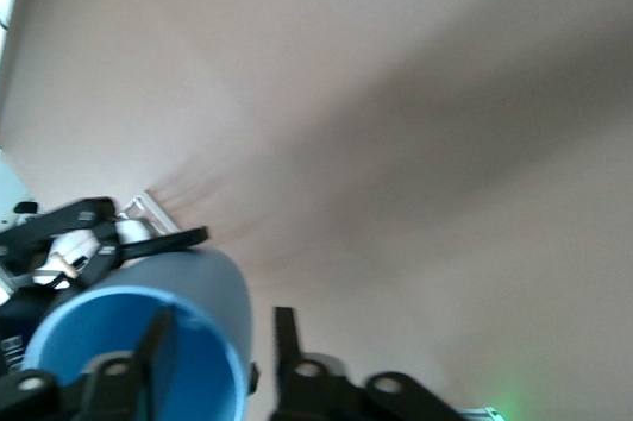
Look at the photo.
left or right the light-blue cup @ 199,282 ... left
